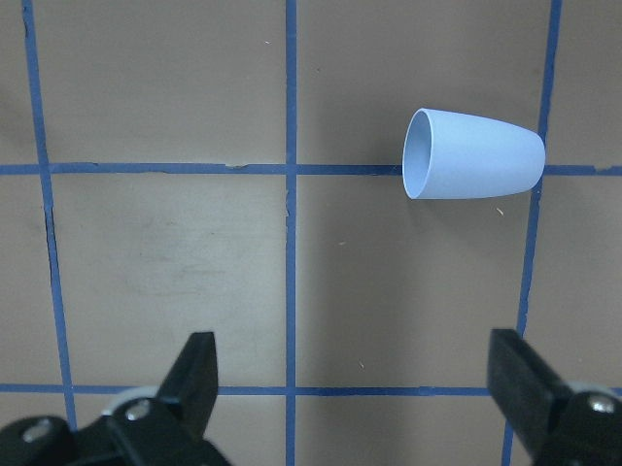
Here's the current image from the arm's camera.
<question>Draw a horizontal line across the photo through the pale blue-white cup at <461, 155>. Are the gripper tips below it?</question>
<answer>yes</answer>
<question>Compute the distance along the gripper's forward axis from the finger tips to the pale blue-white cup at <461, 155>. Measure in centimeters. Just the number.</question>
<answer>22.0</answer>
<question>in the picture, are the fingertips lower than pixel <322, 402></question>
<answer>no</answer>
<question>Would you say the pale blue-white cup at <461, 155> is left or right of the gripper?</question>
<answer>right</answer>
